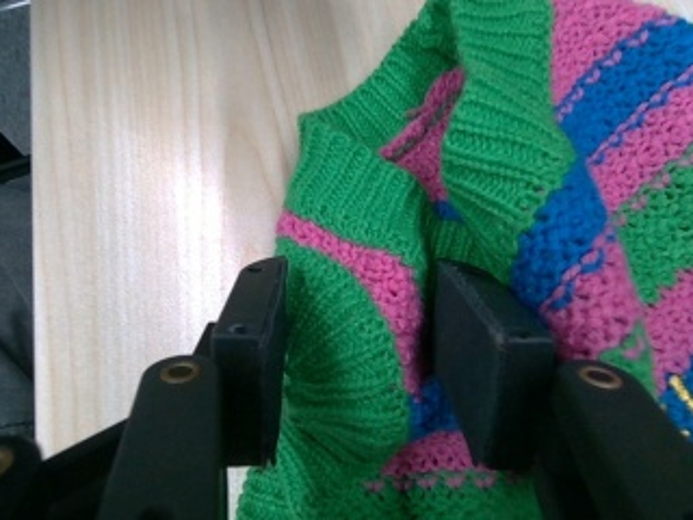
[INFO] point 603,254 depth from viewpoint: 3.0 in.
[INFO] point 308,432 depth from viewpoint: 3.9 in.
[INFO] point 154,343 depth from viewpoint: 5.1 in.
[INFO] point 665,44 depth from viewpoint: 4.4 in.
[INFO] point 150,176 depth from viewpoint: 5.6 in.
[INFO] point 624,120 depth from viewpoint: 4.4 in.
